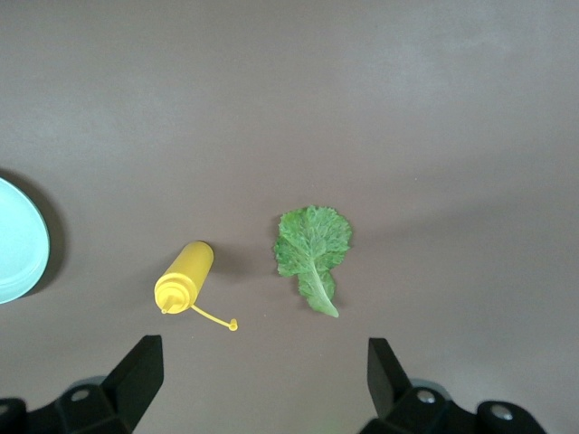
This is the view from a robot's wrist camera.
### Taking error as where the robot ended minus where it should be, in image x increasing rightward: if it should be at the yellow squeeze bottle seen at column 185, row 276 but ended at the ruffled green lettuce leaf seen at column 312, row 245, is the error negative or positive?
positive

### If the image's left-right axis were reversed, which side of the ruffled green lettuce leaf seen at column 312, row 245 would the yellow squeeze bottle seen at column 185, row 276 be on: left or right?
right

